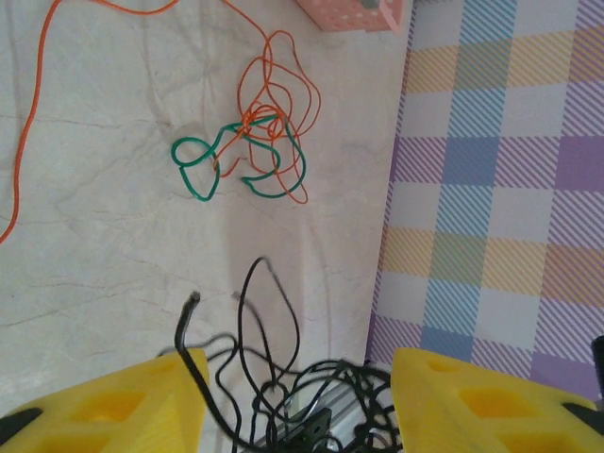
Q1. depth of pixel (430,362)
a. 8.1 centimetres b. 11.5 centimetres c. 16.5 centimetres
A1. a

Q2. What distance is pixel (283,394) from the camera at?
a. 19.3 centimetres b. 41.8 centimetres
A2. b

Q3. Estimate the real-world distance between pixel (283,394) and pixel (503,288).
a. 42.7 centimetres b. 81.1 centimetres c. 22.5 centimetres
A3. a

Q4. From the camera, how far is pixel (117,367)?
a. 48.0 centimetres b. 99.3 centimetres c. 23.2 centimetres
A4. c

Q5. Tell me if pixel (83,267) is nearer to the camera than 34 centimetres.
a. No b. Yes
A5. b

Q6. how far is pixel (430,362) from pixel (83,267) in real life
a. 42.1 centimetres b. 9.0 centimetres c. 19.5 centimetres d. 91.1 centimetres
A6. c

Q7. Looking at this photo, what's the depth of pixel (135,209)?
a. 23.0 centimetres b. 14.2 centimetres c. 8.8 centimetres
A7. a

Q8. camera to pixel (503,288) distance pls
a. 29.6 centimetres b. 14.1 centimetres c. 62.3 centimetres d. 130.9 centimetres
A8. c

